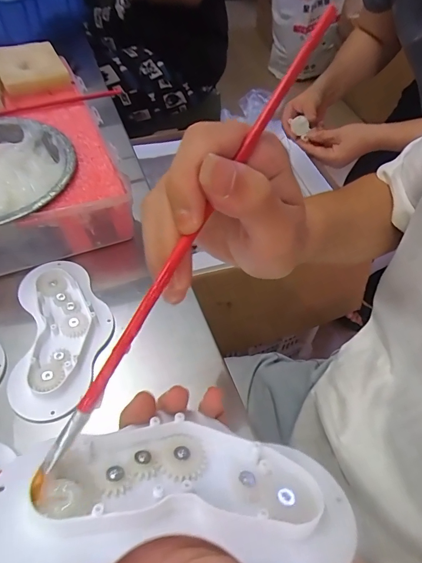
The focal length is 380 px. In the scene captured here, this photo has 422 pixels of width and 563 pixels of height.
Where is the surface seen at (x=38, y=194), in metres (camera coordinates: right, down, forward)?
(-0.165, -0.083, 0.359)

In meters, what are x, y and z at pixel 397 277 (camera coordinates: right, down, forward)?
(0.182, -0.004, 0.366)

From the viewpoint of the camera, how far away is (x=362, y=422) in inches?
14.64

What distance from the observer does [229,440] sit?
0.625 feet

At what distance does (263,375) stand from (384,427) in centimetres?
16.7

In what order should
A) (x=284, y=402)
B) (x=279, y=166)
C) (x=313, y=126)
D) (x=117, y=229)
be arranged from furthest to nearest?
(x=313, y=126) > (x=284, y=402) > (x=117, y=229) > (x=279, y=166)

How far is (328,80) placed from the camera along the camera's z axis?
693 millimetres

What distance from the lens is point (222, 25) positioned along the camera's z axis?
3.125 ft

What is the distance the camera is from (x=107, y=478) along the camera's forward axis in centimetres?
16.5

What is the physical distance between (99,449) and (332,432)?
10.94 inches

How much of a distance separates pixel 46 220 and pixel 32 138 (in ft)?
0.410

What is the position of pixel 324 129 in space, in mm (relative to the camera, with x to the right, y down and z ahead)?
(198, -266, 651)

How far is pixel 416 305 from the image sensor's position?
355 mm

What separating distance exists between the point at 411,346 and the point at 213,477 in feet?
0.873

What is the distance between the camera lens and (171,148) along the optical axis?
0.801 meters

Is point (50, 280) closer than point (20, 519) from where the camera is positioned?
No

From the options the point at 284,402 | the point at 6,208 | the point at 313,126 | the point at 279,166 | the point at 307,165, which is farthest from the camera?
the point at 307,165

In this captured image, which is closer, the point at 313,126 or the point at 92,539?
the point at 92,539

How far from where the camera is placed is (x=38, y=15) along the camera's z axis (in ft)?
1.964

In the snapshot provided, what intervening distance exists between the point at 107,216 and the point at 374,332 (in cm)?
31.2

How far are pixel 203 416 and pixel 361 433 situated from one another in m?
0.228

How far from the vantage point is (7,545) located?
0.468ft

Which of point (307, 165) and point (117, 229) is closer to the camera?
point (117, 229)
